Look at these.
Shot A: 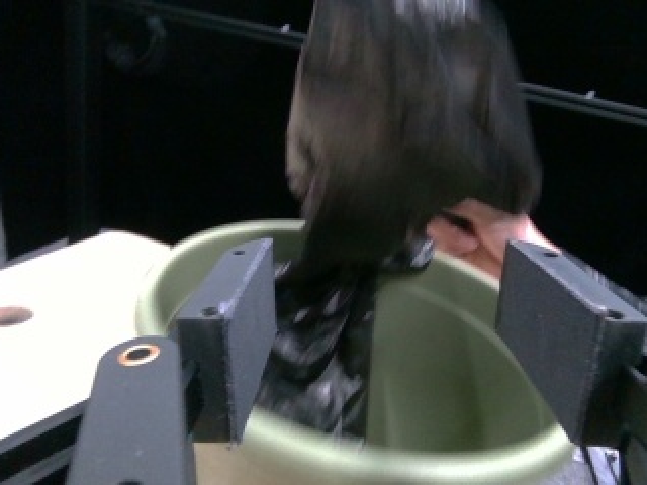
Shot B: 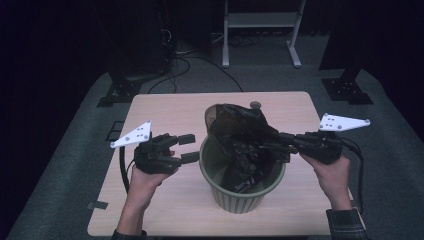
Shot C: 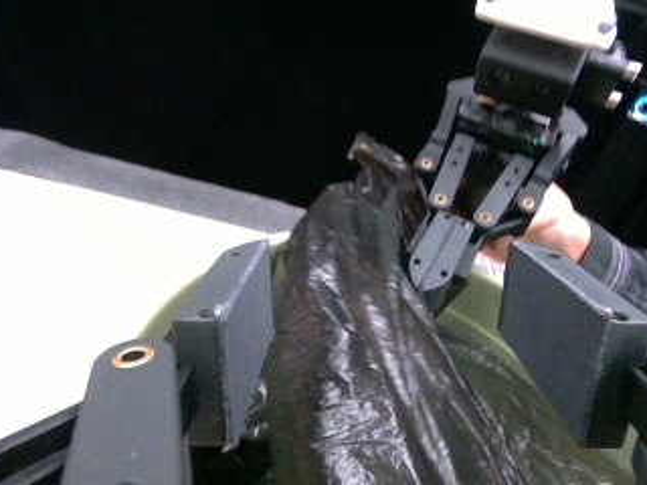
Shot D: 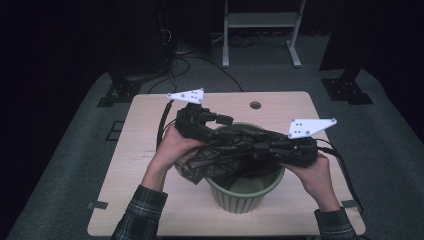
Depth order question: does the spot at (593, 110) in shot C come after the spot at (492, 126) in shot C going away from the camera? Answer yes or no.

Yes

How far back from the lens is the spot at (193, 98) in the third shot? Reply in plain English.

1328mm, roughly.

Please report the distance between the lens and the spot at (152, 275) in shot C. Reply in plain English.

I'd estimate 467mm.

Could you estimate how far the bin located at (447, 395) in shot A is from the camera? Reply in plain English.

Approximately 287mm.

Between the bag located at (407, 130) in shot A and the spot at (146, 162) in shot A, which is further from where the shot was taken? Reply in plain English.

That would be the spot at (146, 162) in shot A.

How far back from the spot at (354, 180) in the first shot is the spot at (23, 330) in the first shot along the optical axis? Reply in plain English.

About 288mm.

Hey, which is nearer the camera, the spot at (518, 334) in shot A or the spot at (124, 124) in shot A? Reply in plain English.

Should be the spot at (518, 334) in shot A.

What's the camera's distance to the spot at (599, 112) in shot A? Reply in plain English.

Looks like 1045mm.

